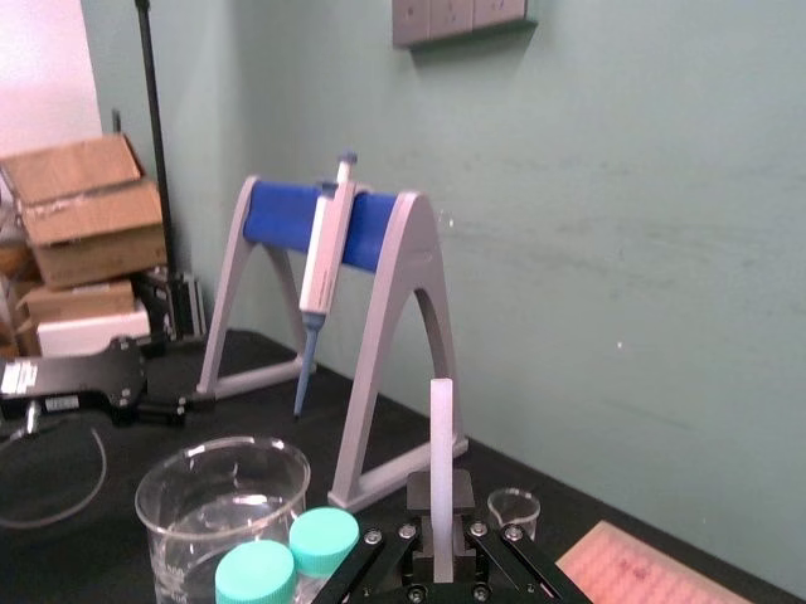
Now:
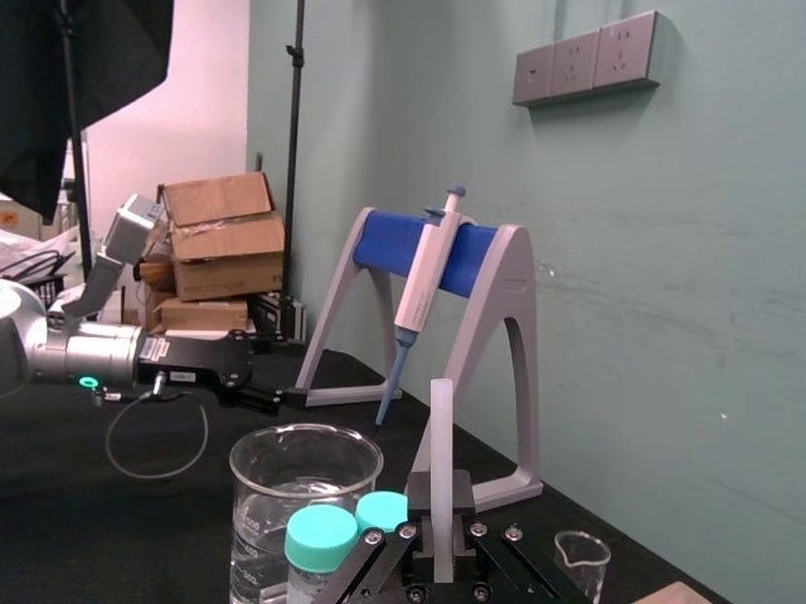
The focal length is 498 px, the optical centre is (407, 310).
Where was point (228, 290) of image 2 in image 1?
[105, 270]
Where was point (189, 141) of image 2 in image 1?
[22, 100]
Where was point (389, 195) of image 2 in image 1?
[273, 152]
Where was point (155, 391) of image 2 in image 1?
[29, 429]
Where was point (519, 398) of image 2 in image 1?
[436, 364]
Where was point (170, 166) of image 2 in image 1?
[3, 132]
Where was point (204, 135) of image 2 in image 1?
[40, 91]
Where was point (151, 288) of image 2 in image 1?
[9, 279]
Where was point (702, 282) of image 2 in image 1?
[592, 222]
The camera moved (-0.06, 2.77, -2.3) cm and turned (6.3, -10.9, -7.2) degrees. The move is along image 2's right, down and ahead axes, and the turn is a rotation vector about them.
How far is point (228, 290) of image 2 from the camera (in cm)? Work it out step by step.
Same point in image 1: (105, 270)
Lens distortion: small
Without the rotation = (105, 270) rotated by (-6.3, 10.9, 7.2) degrees = (227, 298)
Parallax in y = 298 - 290 = 8 px, too small to triangulate
Depth: about 185.8 cm
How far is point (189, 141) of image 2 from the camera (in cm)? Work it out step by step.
Same point in image 1: (22, 100)
Lens distortion: small
Without the rotation = (22, 100) rotated by (-6.3, 10.9, 7.2) degrees = (187, 147)
Parallax in y = 147 - 141 = 6 px, too small to triangulate
Depth: about 244.7 cm
